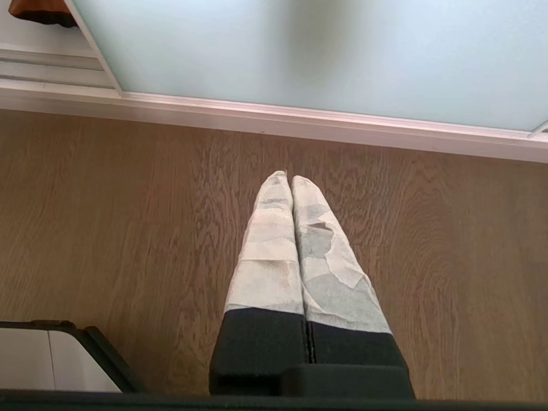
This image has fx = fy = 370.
Looking at this photo, what's the depth of the point at column 528, row 156? (Unit: cm) Format: JSON
Answer: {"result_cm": 84.7}
What distance is the point at column 226, row 109 from the camera at? (Unit: cm) Format: JSON
Answer: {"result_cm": 77.4}
Distance from the point at column 478, row 327 to the point at column 226, row 109? (Unit: cm) Format: JSON
Answer: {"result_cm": 68.5}
What is the depth value of the point at column 323, row 114? (Unit: cm) Format: JSON
Answer: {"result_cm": 77.3}
Judging from the image, how far is the point at column 104, row 244 from the point at column 323, row 114? (Unit: cm) Format: JSON
Answer: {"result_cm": 52.9}
What distance separates the point at column 478, row 327 from the camera? (Unit: cm) Format: JSON
Answer: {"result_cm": 76.0}
Along the viewing direction, how far away is the point at column 13, row 258? (Unit: cm) Format: JSON
Answer: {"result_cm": 71.0}
